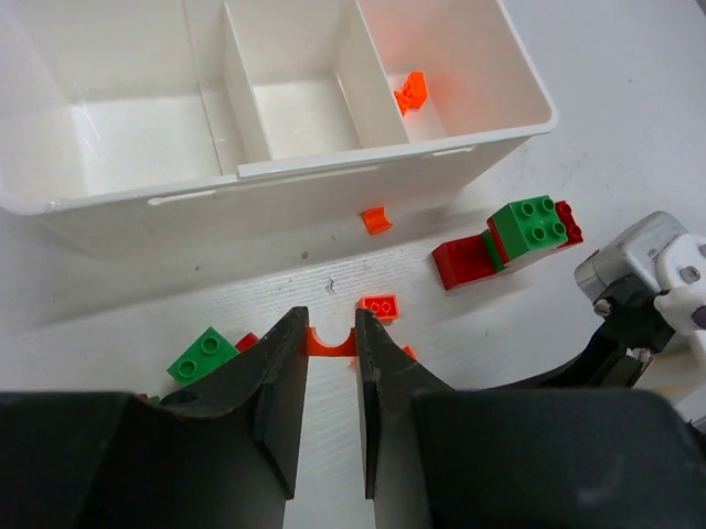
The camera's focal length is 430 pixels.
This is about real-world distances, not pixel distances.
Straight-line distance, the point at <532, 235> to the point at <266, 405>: twenty-two centimetres.
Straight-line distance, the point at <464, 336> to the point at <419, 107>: nineteen centimetres.
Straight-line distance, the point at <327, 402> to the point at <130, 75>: twenty-five centimetres.
